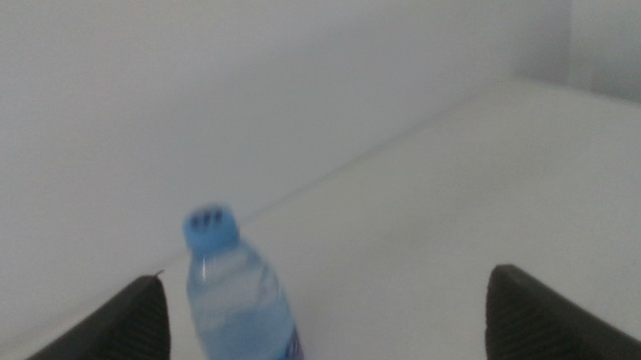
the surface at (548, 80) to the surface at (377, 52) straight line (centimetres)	37.8
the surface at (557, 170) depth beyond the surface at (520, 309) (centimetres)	45.7
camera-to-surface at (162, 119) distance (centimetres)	49.2
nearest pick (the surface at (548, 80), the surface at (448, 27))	surface at (448, 27)
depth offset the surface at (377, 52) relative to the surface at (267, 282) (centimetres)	27.3
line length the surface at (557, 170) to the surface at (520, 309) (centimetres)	50.5
